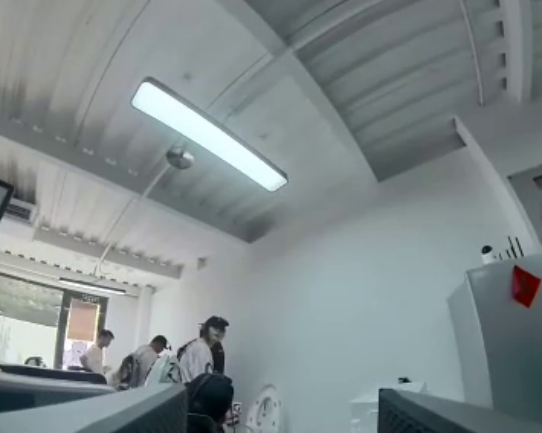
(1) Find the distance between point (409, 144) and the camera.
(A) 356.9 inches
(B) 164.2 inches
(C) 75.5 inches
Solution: (C) 75.5 inches
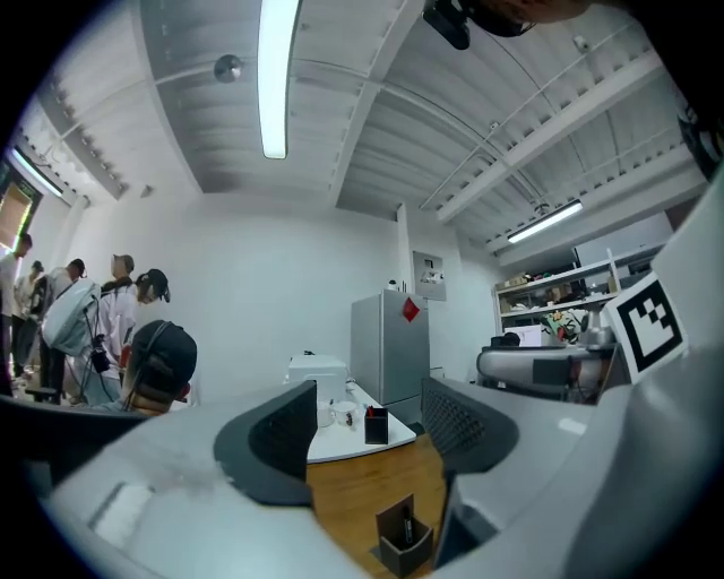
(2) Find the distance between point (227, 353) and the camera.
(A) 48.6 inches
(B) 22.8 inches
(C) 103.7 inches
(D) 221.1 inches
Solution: (A) 48.6 inches
